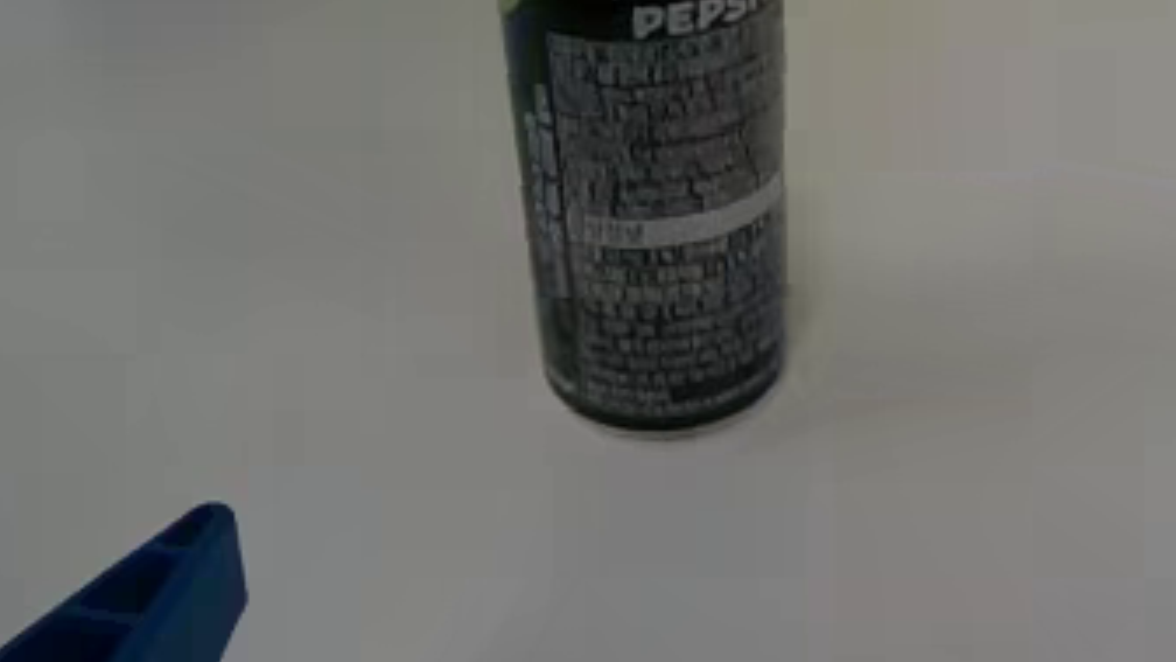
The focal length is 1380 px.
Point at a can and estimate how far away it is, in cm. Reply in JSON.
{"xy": [645, 40], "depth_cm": 22.8}
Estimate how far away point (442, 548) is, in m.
0.247
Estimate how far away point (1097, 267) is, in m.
0.320
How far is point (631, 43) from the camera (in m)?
0.229
